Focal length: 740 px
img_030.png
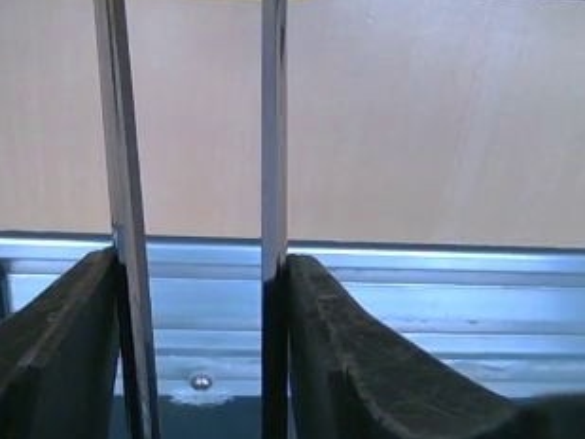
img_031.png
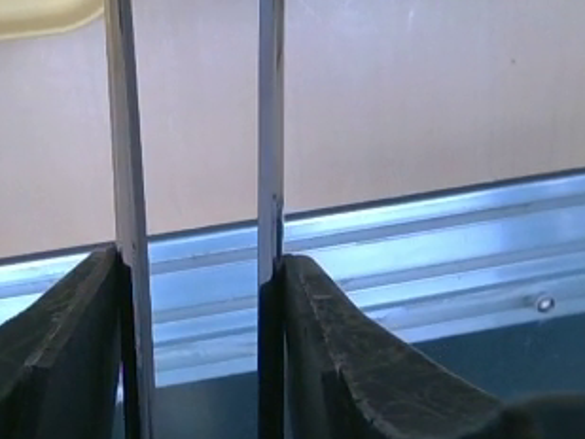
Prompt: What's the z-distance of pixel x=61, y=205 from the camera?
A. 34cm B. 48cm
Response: A. 34cm

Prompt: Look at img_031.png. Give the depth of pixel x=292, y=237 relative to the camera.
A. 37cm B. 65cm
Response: A. 37cm

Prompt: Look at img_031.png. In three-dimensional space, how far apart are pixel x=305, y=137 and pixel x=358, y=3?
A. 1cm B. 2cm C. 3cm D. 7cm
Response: D. 7cm

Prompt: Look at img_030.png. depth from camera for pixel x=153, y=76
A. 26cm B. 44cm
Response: A. 26cm

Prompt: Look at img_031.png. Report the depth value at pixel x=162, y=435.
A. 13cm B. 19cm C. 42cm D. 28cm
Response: C. 42cm

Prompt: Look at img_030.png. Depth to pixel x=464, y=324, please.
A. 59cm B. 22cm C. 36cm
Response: C. 36cm

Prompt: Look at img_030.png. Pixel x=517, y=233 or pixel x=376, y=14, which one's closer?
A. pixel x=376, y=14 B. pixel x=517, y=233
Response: A. pixel x=376, y=14

